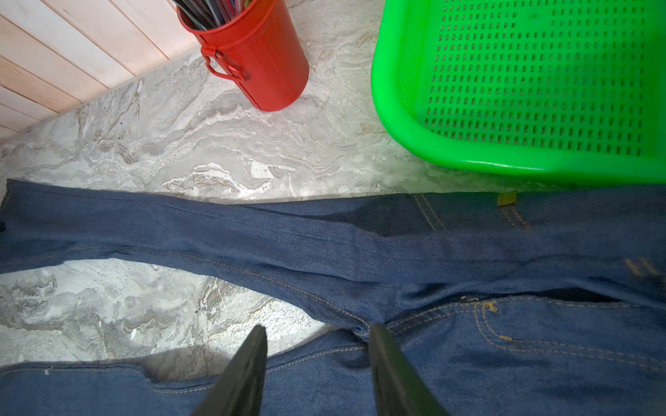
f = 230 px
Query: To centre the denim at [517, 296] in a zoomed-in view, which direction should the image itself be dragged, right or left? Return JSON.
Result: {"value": "left"}
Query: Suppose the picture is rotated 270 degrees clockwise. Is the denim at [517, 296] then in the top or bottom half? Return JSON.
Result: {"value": "top"}
